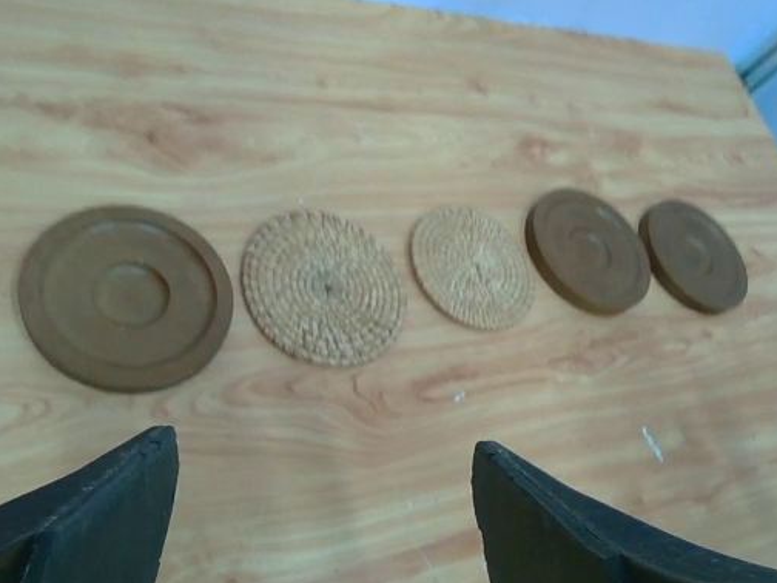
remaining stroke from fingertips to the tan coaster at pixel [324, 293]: 191 mm
